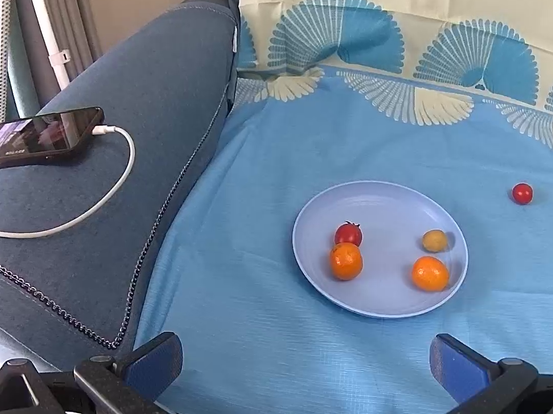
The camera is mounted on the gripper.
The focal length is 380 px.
**Question:** In photo terms, if a rope tied to the orange fruit at pixel (428, 273) is pulled leftwards, does the orange fruit at pixel (428, 273) move toward the centre or away from the centre?
**Answer:** toward the centre

**Question:** Should a planner that only sees the left half of the picture be able to grasp the orange fruit at pixel (428, 273)?
**Answer:** no

**Question:** If you moved each item into the custom-cut foam slot meant for the other, which would refuse to go in, the orange fruit at pixel (428, 273) or the pale blue plate at pixel (394, 215)?
**Answer:** the pale blue plate

